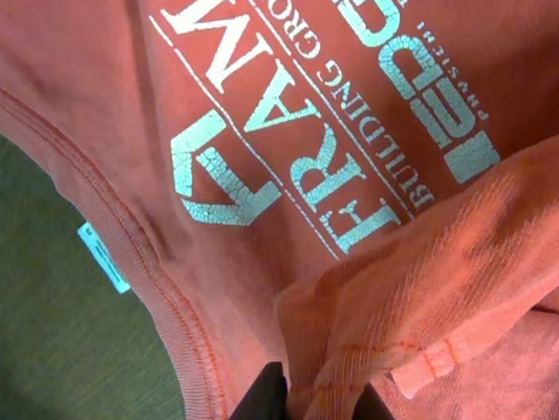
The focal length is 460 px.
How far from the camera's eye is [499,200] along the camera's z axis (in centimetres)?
10.1

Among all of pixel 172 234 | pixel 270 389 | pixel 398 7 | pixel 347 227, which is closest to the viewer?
pixel 270 389

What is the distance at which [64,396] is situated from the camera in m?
0.240

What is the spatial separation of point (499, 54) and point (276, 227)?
0.088m

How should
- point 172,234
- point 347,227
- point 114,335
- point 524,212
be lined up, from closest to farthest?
point 524,212 → point 347,227 → point 172,234 → point 114,335

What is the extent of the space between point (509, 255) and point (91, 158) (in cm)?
15.8

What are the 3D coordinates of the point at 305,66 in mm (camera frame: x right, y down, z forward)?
(8, -45, 147)

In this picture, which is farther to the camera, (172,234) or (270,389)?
(172,234)

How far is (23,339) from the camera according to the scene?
0.783 feet

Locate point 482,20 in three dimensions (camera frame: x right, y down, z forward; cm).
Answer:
(5.8, -5.4, 12.8)

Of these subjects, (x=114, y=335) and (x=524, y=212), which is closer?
(x=524, y=212)

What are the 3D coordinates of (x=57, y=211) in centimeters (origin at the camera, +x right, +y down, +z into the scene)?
(-9.5, 0.1, 20.7)

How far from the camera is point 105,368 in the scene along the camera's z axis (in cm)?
22.3

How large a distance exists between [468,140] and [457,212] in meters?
0.046

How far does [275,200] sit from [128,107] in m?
0.067

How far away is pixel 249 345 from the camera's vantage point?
184mm

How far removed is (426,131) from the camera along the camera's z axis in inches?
5.52

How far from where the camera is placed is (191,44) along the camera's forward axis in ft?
0.486

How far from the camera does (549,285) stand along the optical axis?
11.8cm

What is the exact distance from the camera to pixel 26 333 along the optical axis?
0.776 feet

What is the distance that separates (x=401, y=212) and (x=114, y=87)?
0.376 ft

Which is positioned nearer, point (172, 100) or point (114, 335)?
point (172, 100)

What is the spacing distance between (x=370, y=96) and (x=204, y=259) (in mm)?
82
